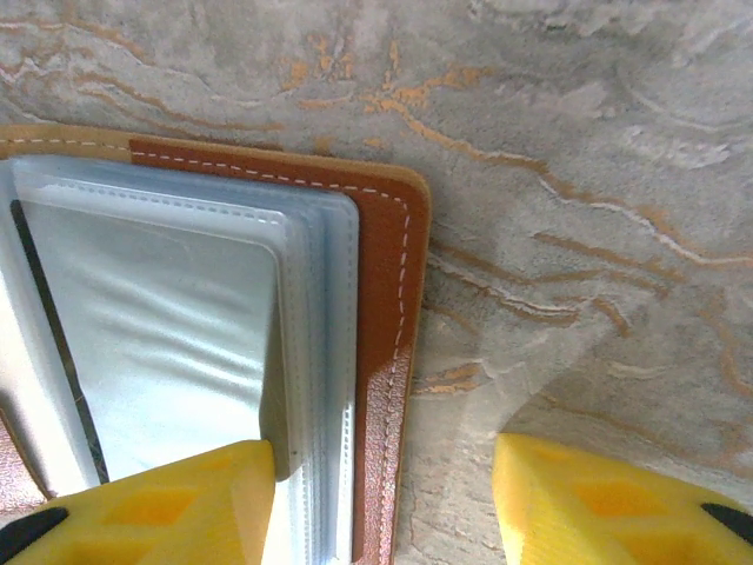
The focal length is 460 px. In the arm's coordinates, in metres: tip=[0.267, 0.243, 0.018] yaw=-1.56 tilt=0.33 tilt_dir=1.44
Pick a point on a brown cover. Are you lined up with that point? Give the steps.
Brown cover: at (391, 194)
Spot straight below the gripper: (383, 457)
Gap right in the picture ≈ 0.003 m
Gap up in the picture ≈ 0.054 m
Picture right, in the arm's axes = (cos(yaw), sin(yaw)) = (cos(-1.56), sin(-1.56)) = (0.011, -1.000)
Picture up, in the arm's axes = (-sin(yaw), cos(yaw)) = (1.000, 0.011)
Move = gap right * picture right + gap up * picture up = 0.003 * (0.011, -1.000) + 0.054 * (1.000, 0.011) = (0.054, -0.002) m
Goal = tip + move = (0.267, 0.243) + (0.054, -0.002) = (0.321, 0.241) m
Length of the move = sqrt(0.054^2 + (-0.002)^2) = 0.054 m
Lined up (within 0.02 m)? 0.054 >= 0.02, so no
